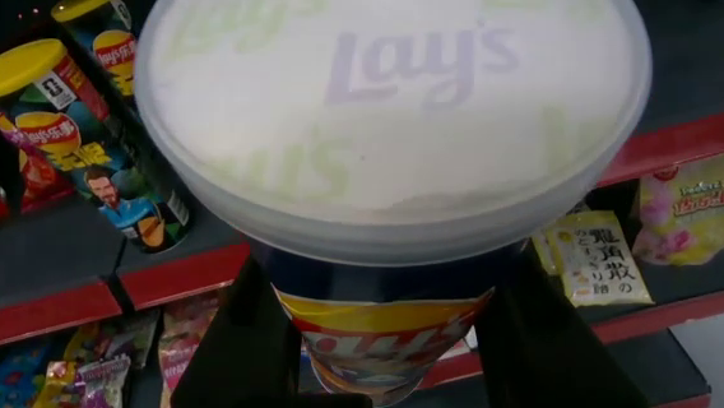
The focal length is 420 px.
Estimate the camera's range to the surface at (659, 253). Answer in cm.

71.0

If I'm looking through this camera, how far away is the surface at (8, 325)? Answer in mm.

434

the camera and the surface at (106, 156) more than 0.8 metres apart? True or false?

False.

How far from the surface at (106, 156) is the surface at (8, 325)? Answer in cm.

25.5

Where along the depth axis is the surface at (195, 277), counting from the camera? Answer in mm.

413

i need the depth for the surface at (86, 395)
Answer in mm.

772

